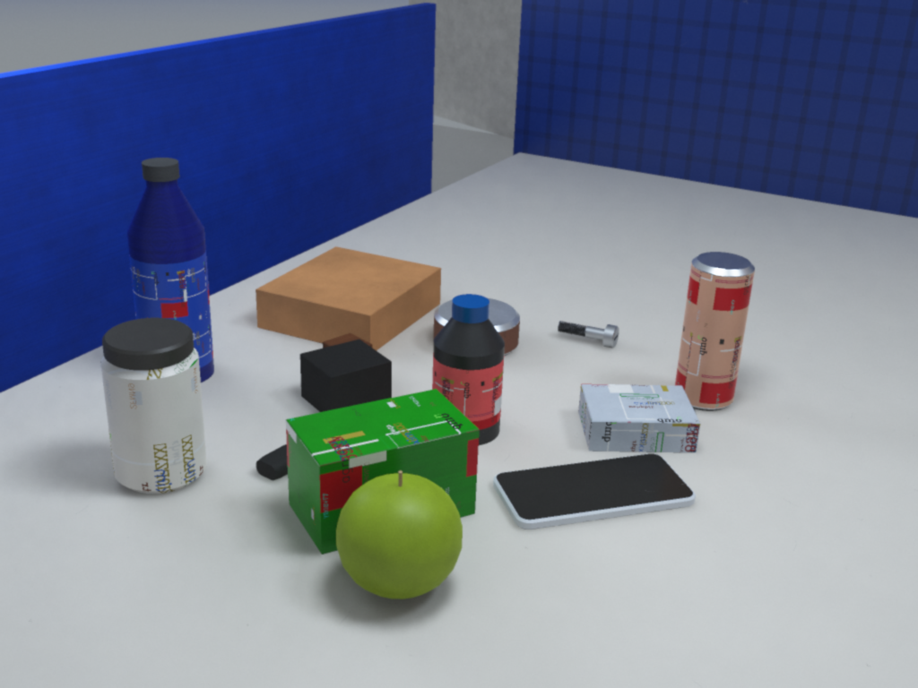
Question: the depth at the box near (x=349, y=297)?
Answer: About 1019 mm.

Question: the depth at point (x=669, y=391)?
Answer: About 887 mm.

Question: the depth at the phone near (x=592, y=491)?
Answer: About 778 mm.

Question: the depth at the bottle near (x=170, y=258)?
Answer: About 875 mm.

